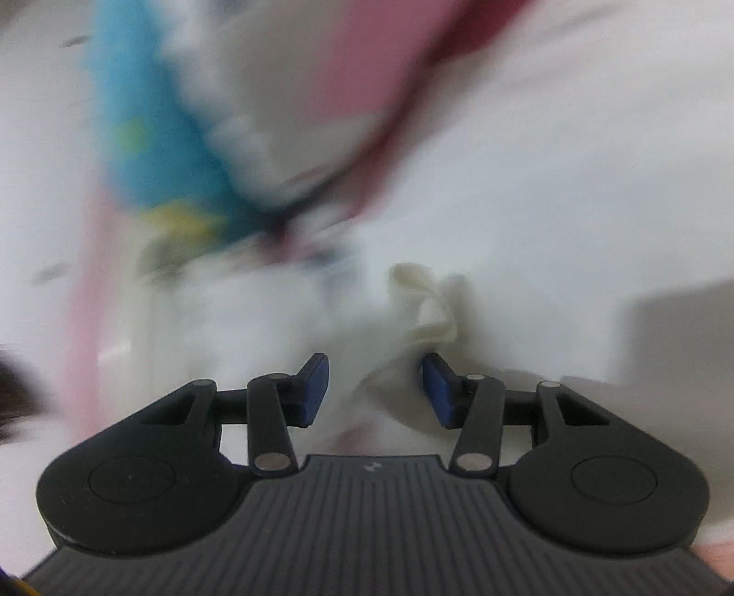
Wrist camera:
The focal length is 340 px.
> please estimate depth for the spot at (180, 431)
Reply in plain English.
Looks like 62 millimeters.
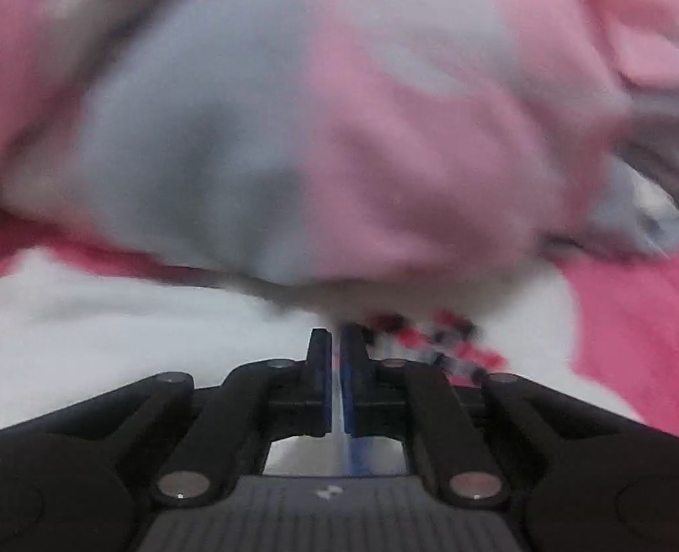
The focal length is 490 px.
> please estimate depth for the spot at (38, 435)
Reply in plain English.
Looks like 63 millimeters.
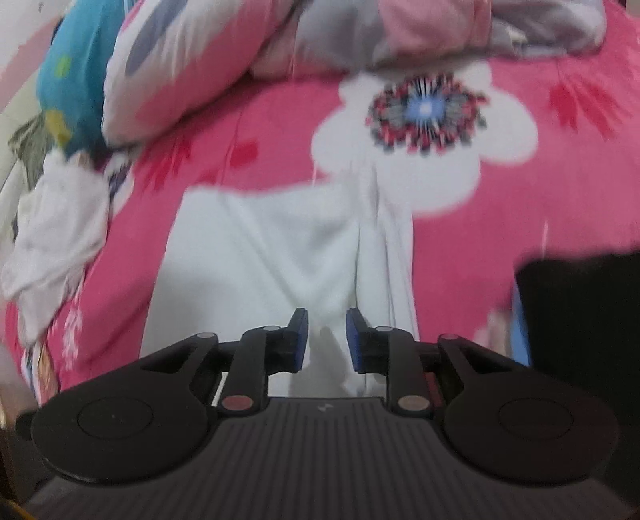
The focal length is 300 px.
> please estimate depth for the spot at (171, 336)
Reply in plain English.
Looks like 212 millimeters.
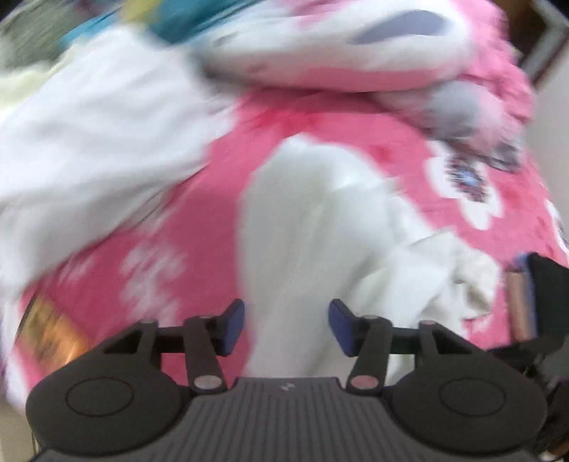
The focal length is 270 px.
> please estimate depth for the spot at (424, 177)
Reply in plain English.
Looks like 405 millimeters.
